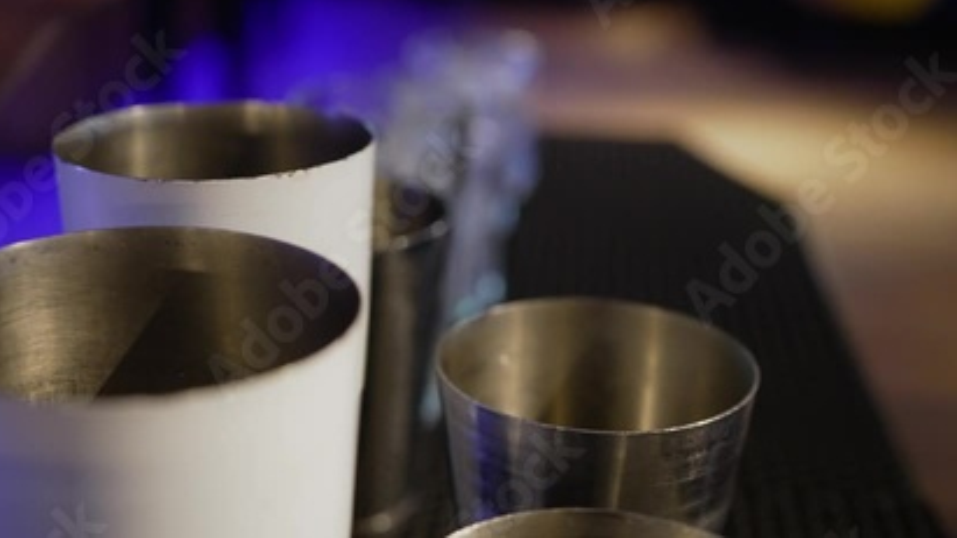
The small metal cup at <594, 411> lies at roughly 49.7 cm from the camera.
